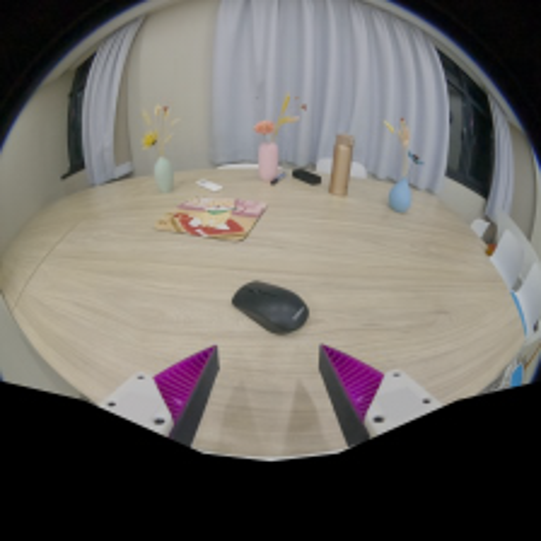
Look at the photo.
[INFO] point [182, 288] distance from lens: 32.1 centimeters
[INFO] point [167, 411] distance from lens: 6.6 centimeters
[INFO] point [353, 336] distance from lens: 26.5 centimeters
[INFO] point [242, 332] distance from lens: 26.8 centimeters
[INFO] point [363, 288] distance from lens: 33.6 centimeters
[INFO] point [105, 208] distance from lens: 59.7 centimeters
